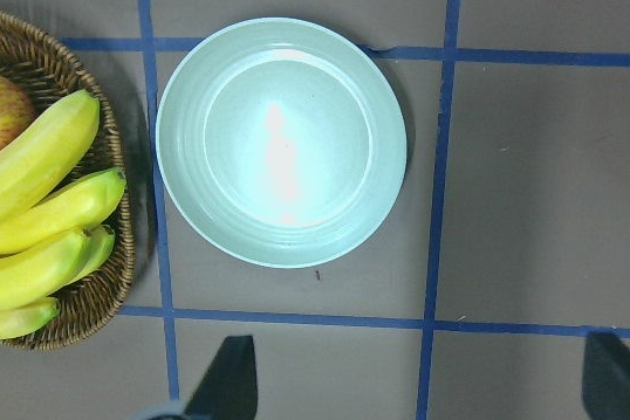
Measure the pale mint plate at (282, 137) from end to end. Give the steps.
True span ≈ 19.8 cm
Edges: (281, 18), (281, 267)
Apparent span = 267 − 18 = 249 px
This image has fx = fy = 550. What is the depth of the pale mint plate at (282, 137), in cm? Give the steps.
Distance from the camera = focal length × true span ÷ apparent span = 550 × 19.8 ÷ 249 = 43.7 cm
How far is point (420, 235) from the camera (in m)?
0.474
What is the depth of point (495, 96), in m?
0.436
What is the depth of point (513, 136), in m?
0.445
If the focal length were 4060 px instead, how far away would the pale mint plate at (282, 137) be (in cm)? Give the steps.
Distance from the camera = focal length × true span ÷ apparent span = 4060 × 19.8 ÷ 249 = 322.8 cm
